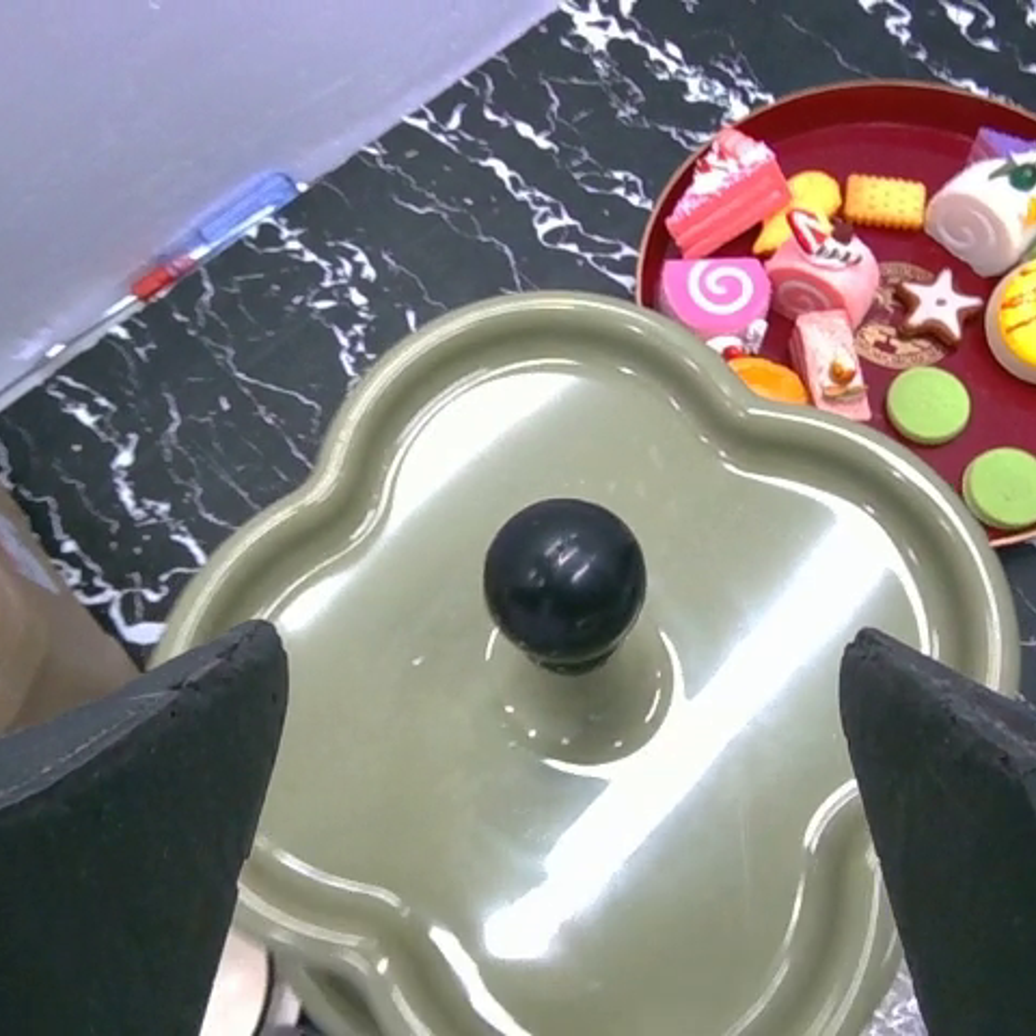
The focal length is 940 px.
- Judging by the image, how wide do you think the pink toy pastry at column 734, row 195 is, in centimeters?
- 5 cm
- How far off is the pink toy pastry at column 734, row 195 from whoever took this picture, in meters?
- 0.52 m
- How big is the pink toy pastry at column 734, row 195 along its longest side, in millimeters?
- 70 mm
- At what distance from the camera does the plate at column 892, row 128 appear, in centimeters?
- 58 cm
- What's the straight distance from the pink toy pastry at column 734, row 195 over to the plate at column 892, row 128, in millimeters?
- 136 mm
